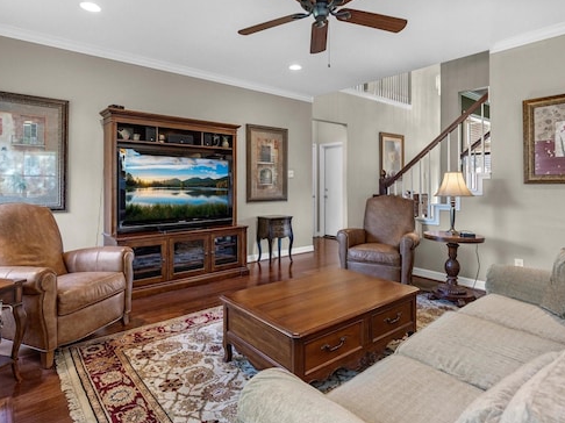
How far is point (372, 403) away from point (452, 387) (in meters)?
0.35

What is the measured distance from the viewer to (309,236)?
6.09 m

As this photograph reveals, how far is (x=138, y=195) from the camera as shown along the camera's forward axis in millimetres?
3902

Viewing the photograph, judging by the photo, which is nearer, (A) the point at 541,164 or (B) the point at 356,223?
(A) the point at 541,164

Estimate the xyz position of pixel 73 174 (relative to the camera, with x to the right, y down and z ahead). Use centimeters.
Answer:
(-224, -40, 372)

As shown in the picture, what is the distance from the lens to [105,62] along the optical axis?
382 cm

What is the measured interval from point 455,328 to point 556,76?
2960mm

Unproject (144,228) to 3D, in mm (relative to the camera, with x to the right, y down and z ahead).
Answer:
(-1555, 180, 3941)

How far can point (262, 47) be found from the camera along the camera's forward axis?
367cm

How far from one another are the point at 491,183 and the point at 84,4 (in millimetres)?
4289

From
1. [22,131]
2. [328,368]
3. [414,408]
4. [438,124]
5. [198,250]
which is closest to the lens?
[414,408]

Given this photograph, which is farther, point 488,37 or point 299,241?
point 299,241

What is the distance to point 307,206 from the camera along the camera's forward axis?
6005mm

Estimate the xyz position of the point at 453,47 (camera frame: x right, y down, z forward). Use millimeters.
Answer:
(1826, -1759, 3612)

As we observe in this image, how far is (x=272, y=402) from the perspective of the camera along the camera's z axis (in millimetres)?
942

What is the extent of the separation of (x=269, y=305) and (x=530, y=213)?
118 inches

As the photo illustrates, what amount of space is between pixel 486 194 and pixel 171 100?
389 centimetres

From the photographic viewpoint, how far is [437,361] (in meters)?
1.55

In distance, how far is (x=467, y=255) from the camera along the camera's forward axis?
401 centimetres

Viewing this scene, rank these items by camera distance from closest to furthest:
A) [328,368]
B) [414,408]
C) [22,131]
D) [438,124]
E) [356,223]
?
1. [414,408]
2. [328,368]
3. [22,131]
4. [356,223]
5. [438,124]

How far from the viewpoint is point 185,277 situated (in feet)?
13.5

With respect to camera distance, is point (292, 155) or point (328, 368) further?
point (292, 155)

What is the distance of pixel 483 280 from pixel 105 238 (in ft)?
13.7
